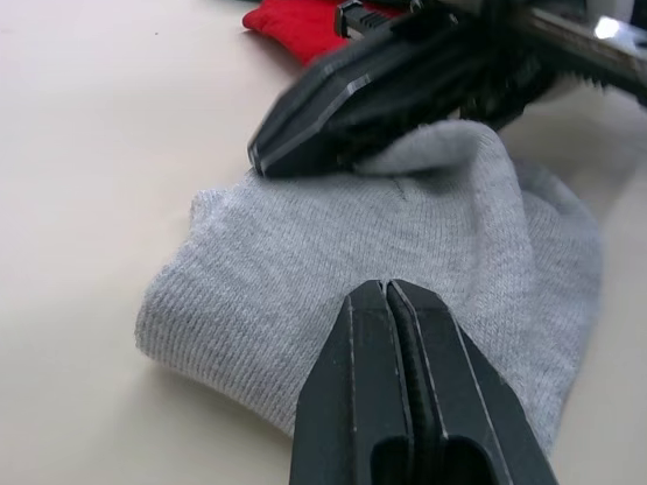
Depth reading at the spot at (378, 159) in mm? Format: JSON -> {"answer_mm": 130}
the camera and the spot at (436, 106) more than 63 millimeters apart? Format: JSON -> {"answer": true}
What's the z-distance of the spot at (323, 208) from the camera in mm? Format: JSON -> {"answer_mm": 122}
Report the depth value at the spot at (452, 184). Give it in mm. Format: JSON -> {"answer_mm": 128}
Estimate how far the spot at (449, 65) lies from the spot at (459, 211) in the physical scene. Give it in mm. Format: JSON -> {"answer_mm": 45}
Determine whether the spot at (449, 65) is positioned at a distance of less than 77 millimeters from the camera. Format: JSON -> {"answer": false}
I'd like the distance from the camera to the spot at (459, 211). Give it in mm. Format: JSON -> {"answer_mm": 123}
